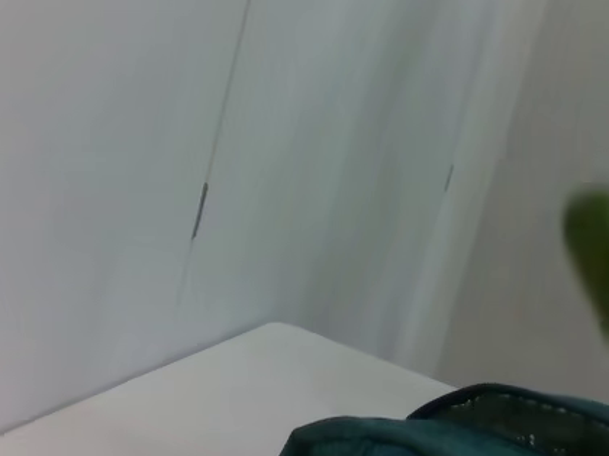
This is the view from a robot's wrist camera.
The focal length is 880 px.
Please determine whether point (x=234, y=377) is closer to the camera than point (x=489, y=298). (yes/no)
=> Yes
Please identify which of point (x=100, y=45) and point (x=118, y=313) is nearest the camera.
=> Point (x=100, y=45)
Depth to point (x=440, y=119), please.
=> 47.1 inches
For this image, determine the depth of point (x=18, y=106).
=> 18.0 inches
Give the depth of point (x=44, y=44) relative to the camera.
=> 18.0 inches
